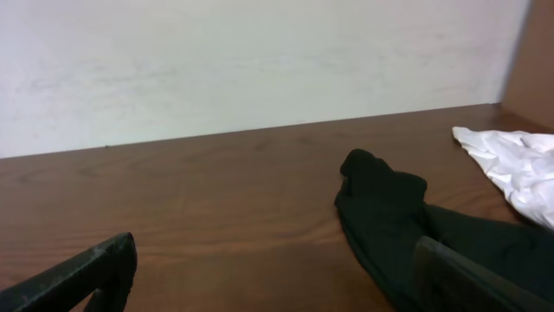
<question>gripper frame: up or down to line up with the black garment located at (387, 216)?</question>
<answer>Down</answer>
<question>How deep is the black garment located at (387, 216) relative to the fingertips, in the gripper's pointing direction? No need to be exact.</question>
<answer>Approx. 0.18 meters</answer>
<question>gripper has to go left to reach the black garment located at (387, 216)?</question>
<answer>No</answer>
